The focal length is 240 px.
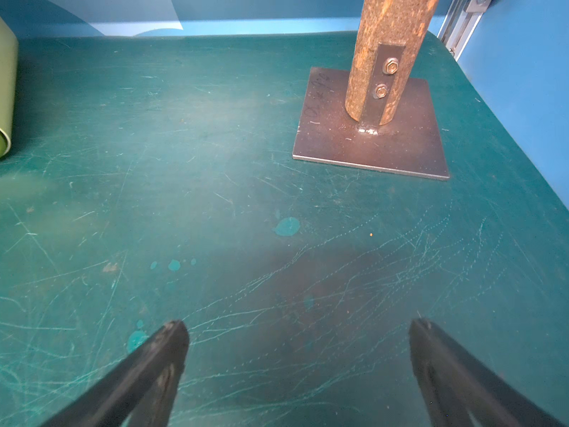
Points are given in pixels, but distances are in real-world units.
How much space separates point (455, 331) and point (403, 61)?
0.191 meters

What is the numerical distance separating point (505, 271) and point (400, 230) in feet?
0.263

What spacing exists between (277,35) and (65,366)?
1.354 ft

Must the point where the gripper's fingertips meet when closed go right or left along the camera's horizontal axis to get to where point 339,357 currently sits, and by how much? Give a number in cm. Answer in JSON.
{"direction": "right", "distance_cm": 3.1}

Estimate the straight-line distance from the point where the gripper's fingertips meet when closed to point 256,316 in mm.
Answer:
72

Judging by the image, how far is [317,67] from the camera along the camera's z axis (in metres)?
0.309

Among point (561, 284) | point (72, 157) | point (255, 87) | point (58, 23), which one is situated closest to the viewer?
point (561, 284)

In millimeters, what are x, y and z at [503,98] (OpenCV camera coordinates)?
(291, -143, 302)

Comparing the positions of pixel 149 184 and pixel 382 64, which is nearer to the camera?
pixel 382 64

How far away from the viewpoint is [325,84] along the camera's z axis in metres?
0.289

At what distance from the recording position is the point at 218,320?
0.162 m

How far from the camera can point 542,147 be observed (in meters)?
0.257

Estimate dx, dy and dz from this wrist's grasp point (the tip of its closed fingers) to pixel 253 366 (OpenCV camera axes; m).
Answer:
(-0.022, 0.040, 0.053)

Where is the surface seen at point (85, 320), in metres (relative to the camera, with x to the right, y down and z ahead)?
(-0.129, 0.064, 0.162)

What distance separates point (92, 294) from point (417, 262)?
23.4 cm

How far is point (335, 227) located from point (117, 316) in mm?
164

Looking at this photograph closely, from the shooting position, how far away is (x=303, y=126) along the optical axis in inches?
9.91

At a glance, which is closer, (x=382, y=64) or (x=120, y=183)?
(x=382, y=64)

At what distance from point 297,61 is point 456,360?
0.340 m

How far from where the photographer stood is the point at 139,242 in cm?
18.9

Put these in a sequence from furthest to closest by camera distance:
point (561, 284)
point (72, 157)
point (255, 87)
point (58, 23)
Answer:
point (58, 23) > point (255, 87) > point (72, 157) > point (561, 284)

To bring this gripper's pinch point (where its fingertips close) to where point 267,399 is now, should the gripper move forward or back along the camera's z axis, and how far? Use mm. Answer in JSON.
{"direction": "forward", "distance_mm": 45}

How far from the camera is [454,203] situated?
209 mm

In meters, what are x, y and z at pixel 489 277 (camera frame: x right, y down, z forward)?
(0.155, 0.045, 0.177)

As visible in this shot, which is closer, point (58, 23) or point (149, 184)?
point (149, 184)

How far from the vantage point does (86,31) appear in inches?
14.09

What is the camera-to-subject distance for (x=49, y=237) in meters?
0.190
